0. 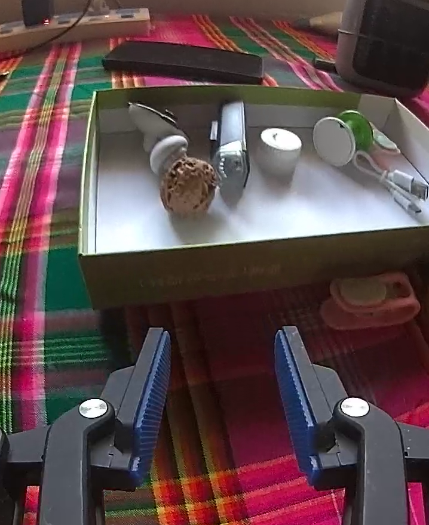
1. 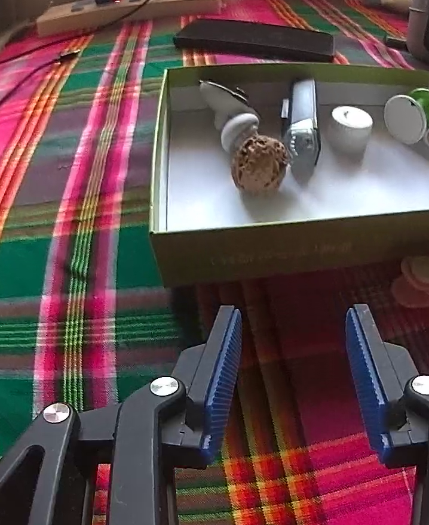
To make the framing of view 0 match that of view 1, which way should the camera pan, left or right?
left
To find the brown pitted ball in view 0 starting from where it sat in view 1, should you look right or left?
left
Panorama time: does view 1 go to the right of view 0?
no
